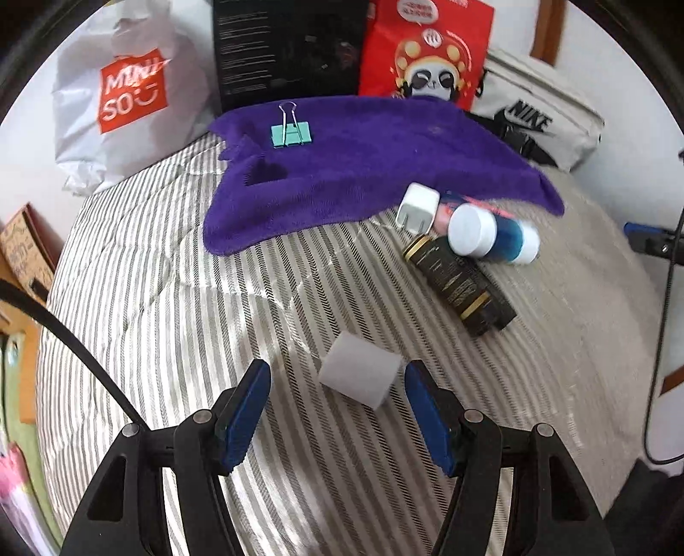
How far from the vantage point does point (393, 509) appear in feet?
0.312

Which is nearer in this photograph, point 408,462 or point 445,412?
point 445,412

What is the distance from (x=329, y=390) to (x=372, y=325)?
0.045 m

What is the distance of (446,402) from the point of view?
0.080m

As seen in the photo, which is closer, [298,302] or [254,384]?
[254,384]

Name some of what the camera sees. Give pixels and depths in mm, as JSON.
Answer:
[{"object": "dark tube", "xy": [459, 282], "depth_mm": 155}, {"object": "mint binder clip", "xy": [292, 133], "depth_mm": 243}, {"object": "little white foam block", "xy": [360, 379], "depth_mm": 112}, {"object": "white charger plug", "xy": [416, 207], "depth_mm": 175}, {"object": "striped bed quilt", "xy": [170, 298], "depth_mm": 152}, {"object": "white cap", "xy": [492, 234], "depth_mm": 146}]

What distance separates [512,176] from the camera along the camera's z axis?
21.1 centimetres

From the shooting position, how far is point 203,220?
0.629 ft

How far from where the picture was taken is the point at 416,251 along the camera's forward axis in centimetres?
17.2

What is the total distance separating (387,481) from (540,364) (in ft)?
0.422

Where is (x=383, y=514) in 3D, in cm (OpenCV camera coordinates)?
(2.2, 10.5, 9.4)

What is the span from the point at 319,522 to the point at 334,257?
0.159 meters

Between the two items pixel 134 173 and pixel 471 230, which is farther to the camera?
pixel 134 173

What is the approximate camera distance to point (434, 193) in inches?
7.25

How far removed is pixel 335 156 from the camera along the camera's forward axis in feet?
0.787

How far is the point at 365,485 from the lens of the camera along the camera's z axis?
0.335 feet

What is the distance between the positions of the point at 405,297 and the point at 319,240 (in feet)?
0.236

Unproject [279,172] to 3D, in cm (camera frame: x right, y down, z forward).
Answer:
(-5.4, -11.5, 21.9)
